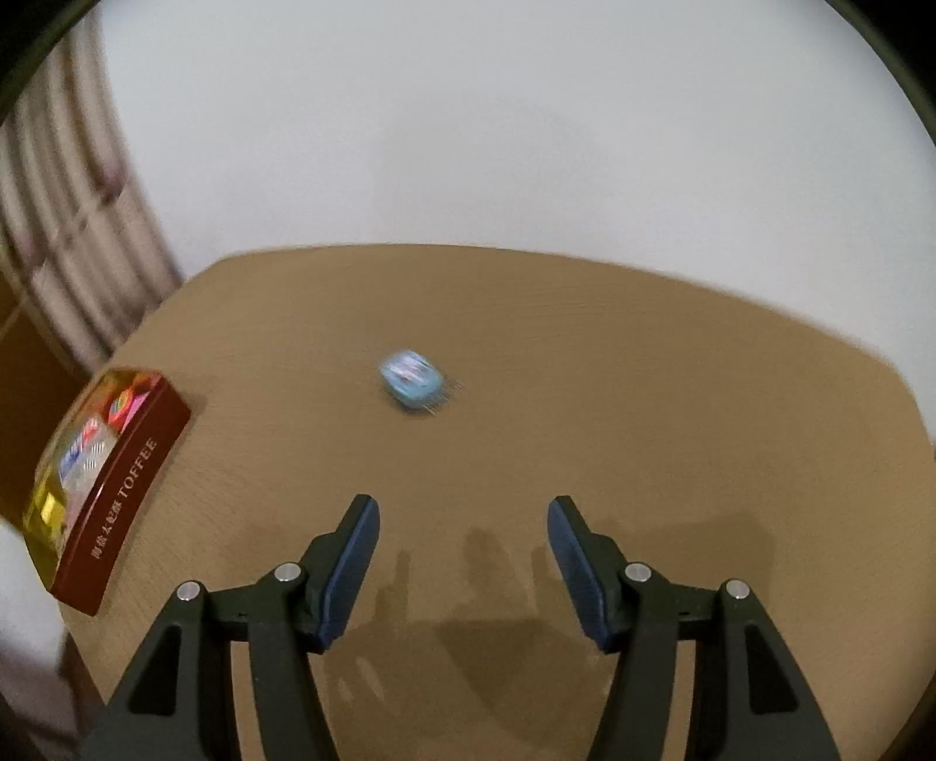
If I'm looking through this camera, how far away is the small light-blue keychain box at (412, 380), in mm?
Estimated at 215 mm.

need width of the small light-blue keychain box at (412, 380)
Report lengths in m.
About 0.031 m.

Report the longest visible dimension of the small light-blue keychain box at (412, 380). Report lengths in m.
Maybe 0.045 m.

